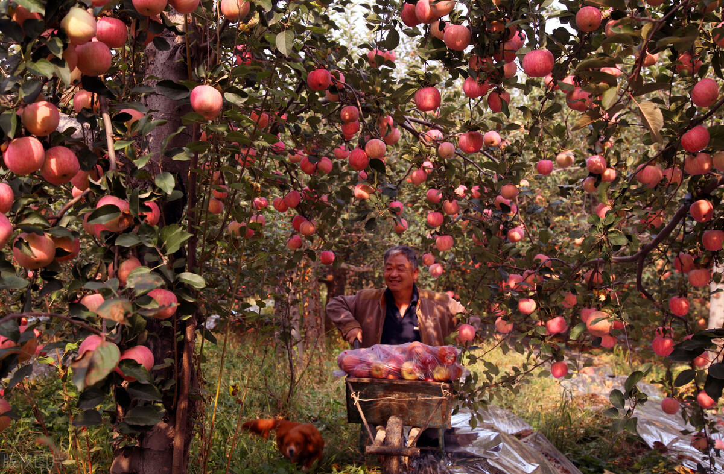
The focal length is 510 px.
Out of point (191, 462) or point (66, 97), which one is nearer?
point (66, 97)

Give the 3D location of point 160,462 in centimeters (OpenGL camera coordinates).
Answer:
(-60, -67, -153)

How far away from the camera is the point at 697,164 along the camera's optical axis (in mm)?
1706

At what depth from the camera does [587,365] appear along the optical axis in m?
6.64

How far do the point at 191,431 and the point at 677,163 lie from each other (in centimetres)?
207

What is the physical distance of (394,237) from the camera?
6.48 m

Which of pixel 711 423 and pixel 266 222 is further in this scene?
pixel 266 222

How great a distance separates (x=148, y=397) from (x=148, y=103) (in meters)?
1.08

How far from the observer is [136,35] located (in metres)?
1.29

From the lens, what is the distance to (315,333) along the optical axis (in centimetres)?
588

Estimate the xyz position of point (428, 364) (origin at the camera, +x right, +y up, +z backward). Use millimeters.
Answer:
(305, -589, -2354)

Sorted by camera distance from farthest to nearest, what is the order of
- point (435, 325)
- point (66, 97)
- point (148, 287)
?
point (435, 325) > point (66, 97) > point (148, 287)

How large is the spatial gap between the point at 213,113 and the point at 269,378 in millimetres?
3515

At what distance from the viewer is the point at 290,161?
8.59 feet

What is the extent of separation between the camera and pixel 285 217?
210 inches

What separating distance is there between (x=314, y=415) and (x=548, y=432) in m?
1.81

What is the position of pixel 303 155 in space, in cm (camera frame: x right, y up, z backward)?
(-29, 41, -253)

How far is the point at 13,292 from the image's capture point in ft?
9.30

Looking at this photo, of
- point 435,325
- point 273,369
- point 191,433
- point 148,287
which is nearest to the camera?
point 148,287

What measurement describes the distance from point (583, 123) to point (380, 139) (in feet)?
2.87

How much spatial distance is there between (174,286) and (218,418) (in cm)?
242

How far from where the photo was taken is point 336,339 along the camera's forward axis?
7.35 m

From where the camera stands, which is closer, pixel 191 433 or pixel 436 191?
pixel 191 433
